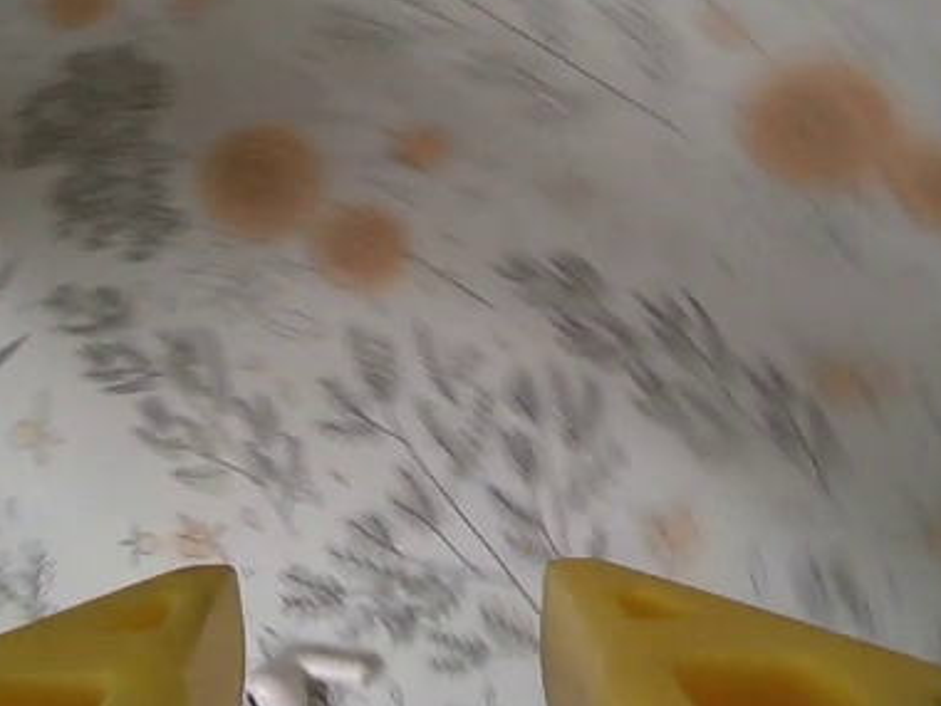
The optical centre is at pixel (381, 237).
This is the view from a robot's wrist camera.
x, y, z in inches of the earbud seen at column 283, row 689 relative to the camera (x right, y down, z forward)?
(-1.0, 4.7, 10.0)
